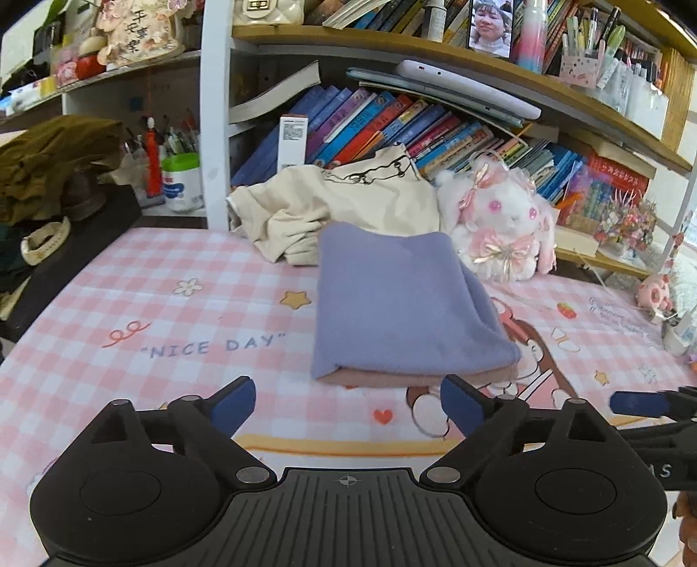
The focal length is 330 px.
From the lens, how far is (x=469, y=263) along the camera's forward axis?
44.2cm

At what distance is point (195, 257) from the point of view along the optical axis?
430 mm

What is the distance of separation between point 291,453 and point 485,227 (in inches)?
14.71

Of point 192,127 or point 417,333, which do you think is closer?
point 417,333

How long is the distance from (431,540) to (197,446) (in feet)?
0.19

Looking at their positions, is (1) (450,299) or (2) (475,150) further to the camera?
(2) (475,150)

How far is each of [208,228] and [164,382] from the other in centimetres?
33.9

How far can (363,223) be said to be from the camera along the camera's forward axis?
45.2 centimetres

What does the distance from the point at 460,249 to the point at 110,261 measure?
52.8 centimetres

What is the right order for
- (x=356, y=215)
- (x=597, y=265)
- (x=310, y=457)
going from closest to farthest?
(x=310, y=457) < (x=356, y=215) < (x=597, y=265)

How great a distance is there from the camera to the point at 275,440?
0.24 metres

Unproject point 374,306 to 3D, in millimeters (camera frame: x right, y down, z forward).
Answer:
(24, 5, 314)

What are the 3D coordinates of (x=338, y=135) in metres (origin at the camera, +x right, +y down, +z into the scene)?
(-0.018, -0.272, 0.485)

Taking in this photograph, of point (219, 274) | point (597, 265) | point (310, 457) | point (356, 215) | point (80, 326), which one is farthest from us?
point (597, 265)

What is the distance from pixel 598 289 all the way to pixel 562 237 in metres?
0.13

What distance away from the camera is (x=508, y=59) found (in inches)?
14.14

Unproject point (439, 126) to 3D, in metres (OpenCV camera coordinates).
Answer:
(0.147, -0.286, 0.464)

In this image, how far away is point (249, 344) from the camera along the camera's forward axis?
1.034 ft

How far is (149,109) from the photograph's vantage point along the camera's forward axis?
0.60 metres

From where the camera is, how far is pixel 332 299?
30.9cm

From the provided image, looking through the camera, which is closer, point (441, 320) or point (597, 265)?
point (441, 320)

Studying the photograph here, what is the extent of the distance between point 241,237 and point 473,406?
0.46m

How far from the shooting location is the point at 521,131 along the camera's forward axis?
462mm
